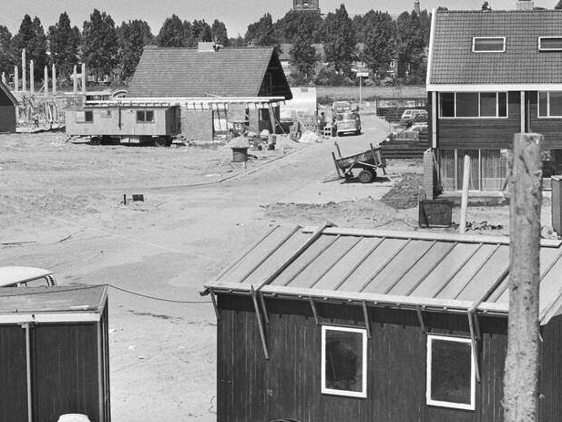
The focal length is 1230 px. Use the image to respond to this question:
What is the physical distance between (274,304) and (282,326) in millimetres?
331

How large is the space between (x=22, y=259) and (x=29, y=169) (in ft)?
85.0

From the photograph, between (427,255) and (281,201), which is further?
(281,201)

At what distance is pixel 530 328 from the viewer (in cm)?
1116

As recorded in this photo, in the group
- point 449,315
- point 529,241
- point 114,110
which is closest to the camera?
point 529,241

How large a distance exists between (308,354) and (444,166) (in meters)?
29.1

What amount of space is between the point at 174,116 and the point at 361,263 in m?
57.7

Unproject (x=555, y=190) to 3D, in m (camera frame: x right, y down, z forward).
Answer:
(8.11, -0.58, 35.98)

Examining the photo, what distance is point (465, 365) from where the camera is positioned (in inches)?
640

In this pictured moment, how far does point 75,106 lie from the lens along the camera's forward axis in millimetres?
79962

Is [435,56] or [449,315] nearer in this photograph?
[449,315]

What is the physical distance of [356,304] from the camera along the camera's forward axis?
16820mm

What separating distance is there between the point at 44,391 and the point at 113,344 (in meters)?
8.35

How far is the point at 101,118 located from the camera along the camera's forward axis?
74166mm

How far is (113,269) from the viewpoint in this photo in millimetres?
32569

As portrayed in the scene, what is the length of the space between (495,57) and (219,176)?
47.0 feet

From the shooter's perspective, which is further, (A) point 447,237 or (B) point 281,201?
(B) point 281,201

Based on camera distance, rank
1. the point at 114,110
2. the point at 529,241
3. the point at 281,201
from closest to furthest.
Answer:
the point at 529,241
the point at 281,201
the point at 114,110

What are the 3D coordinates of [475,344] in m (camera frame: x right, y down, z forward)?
(2.54, 1.75, 16.00)

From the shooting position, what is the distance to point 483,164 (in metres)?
45.6

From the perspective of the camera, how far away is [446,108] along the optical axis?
45814 mm

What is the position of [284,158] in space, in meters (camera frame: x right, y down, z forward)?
(0.20, -2.74, 64.00)

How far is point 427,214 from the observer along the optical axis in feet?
121
